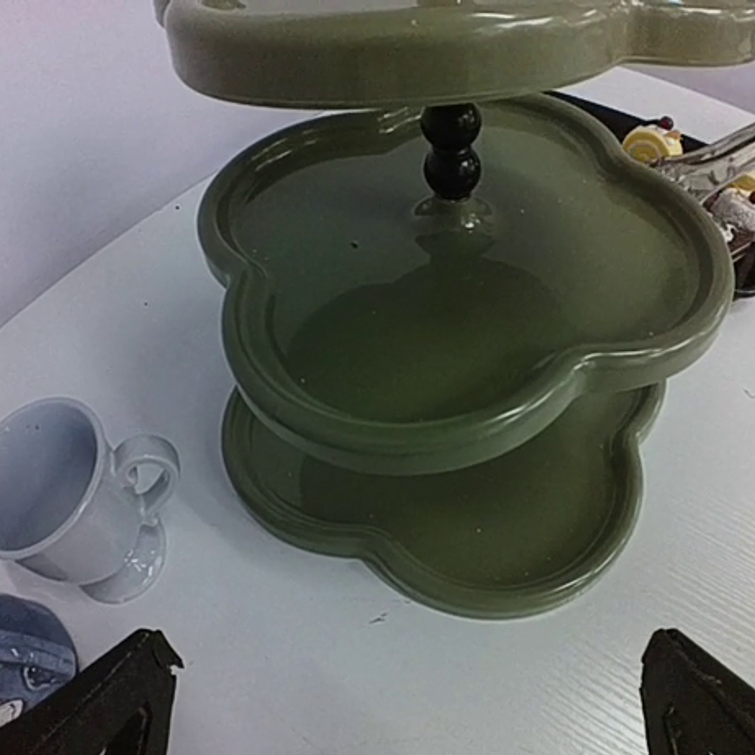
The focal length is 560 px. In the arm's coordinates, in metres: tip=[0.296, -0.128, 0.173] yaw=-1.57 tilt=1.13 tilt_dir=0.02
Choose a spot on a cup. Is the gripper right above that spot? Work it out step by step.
Cup: at (54, 505)
Going straight down, the gripper lands at: (433, 728)
Gap right in the image ≈ -0.205 m
Gap up in the image ≈ 0.094 m
Image right, in the arm's axes = (cos(yaw), sin(yaw)) = (cos(-1.57), sin(-1.57)) = (0.001, -1.000)
Image up, in the arm's axes = (-sin(yaw), cos(yaw)) = (1.000, 0.001)
Move = gap right * image right + gap up * image up = -0.205 * (0.001, -1.000) + 0.094 * (1.000, 0.001) = (0.094, 0.205) m
Goal = tip + move = (0.296, -0.128) + (0.094, 0.205) = (0.390, 0.077) m
Length of the move = sqrt(0.094^2 + 0.205^2) = 0.226 m
Lined up (within 0.02 m)? 0.226 >= 0.02, so no
